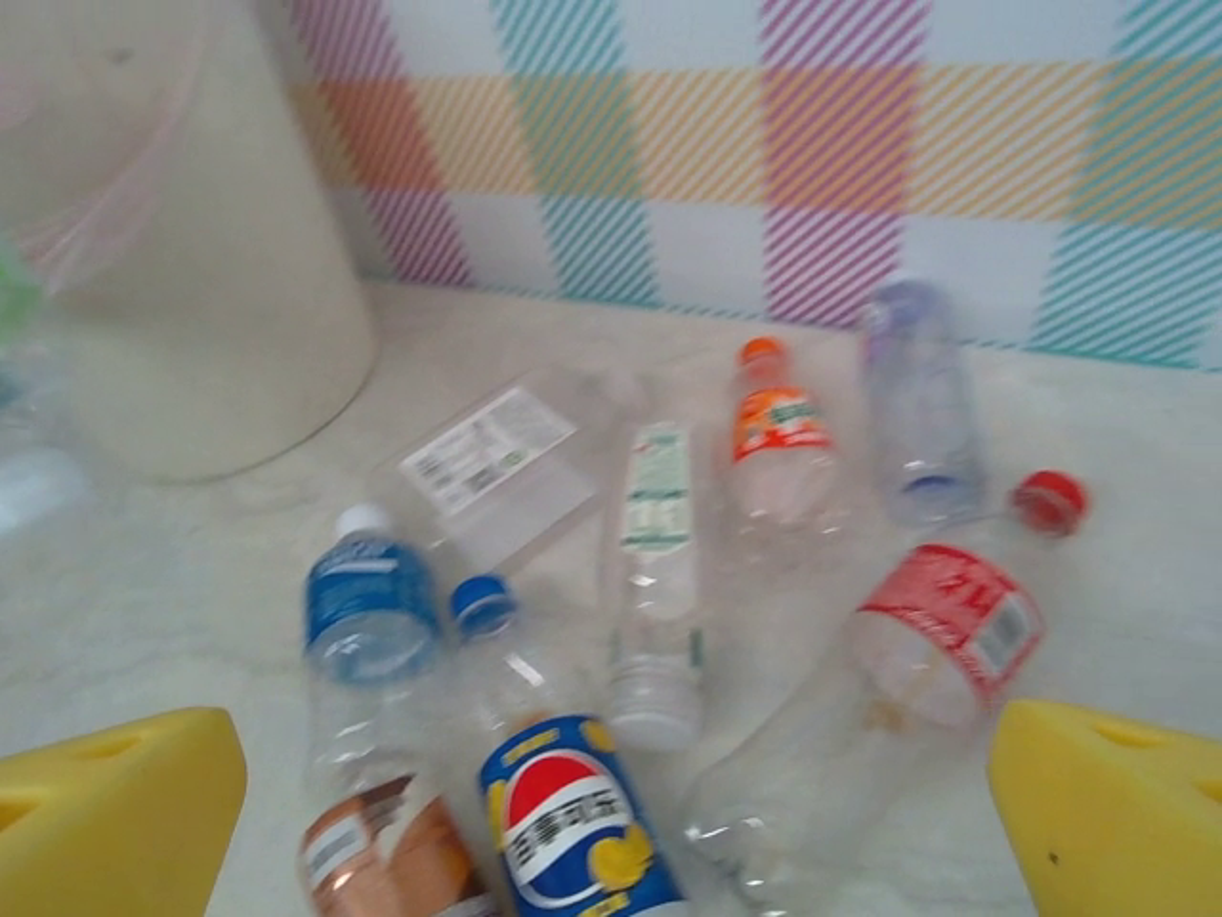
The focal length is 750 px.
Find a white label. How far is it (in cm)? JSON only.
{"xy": [510, 430], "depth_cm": 42.9}
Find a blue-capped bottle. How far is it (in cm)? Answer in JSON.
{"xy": [575, 841], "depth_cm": 26.0}
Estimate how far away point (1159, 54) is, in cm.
35.8
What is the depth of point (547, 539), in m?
0.43
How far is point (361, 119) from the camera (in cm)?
58.7
